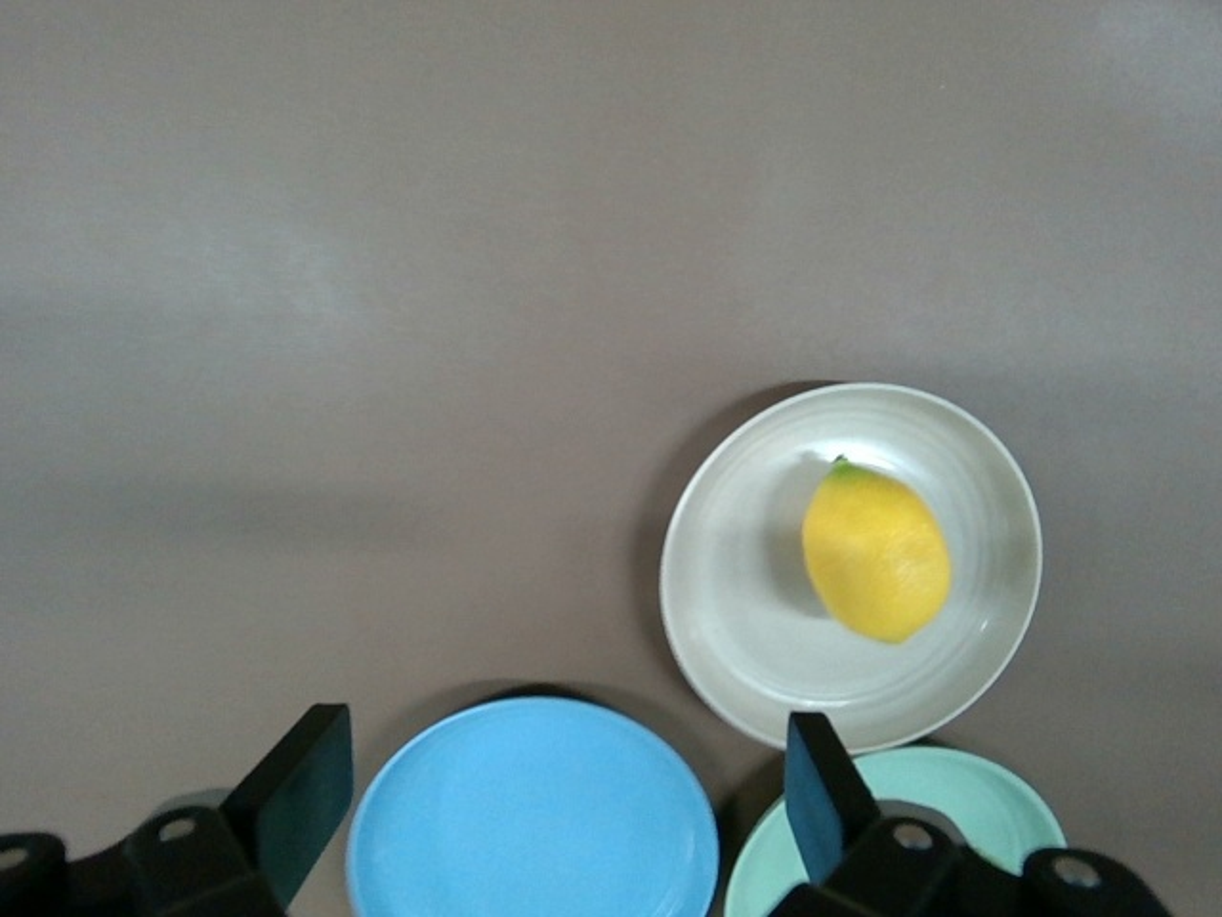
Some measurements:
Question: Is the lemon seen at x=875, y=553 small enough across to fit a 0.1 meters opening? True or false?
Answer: true

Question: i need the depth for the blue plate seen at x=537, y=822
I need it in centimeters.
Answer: 40.8 centimeters, roughly.

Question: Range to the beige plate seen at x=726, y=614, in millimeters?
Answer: It's 394 millimeters away.

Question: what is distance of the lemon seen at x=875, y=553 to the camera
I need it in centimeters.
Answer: I'd estimate 33.5 centimeters.

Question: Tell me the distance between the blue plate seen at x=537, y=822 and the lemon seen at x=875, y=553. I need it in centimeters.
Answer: My estimate is 23.7 centimeters.

